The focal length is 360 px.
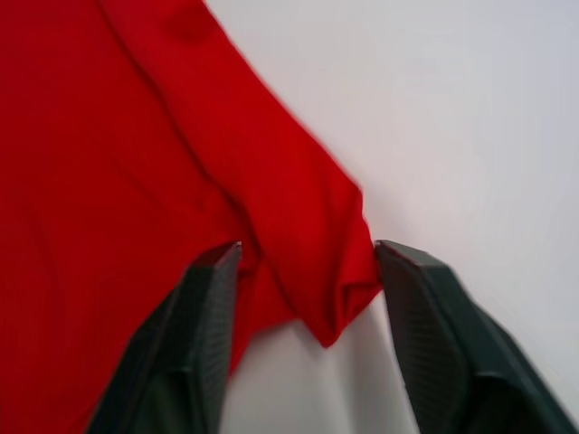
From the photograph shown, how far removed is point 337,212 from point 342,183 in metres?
0.012

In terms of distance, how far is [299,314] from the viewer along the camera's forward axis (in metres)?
0.098

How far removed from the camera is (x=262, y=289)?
101 mm

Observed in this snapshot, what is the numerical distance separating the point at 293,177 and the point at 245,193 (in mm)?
16

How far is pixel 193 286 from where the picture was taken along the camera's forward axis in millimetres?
70

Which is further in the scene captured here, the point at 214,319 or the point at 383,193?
the point at 383,193

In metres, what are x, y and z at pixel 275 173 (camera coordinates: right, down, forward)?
(-0.004, -0.014, 0.115)

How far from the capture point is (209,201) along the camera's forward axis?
0.381ft

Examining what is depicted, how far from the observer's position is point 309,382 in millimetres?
95

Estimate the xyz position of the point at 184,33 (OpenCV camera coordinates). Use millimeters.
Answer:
(-47, -82, 159)

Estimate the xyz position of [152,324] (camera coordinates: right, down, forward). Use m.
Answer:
(-0.025, 0.020, 0.065)

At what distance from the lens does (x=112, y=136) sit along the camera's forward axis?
135mm

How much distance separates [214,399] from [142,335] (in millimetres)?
19

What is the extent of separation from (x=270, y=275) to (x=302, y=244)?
0.51 inches

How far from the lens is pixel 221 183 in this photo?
0.116 m

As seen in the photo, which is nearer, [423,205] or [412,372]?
[412,372]

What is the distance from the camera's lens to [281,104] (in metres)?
0.140

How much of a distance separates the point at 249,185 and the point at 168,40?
0.292 ft

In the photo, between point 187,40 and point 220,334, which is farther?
point 187,40

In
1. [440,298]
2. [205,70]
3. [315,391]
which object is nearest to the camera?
[440,298]

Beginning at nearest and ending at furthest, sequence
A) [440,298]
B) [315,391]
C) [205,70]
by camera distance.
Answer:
[440,298] → [315,391] → [205,70]

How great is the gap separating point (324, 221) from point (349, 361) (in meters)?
0.040

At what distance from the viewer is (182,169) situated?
125mm
